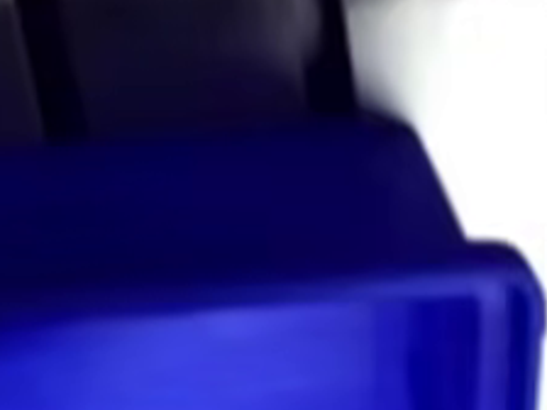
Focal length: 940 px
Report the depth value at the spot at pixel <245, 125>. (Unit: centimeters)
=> Approx. 17.2 centimeters.
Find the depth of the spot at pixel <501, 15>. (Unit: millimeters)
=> Approx. 165 millimeters.
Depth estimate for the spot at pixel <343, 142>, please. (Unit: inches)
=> Approx. 6.2 inches.
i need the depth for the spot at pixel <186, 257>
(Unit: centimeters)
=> Approx. 11.0 centimeters.
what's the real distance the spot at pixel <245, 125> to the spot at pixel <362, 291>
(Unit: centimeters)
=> Approx. 7.6 centimeters.
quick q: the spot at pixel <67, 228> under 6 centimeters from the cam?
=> No.
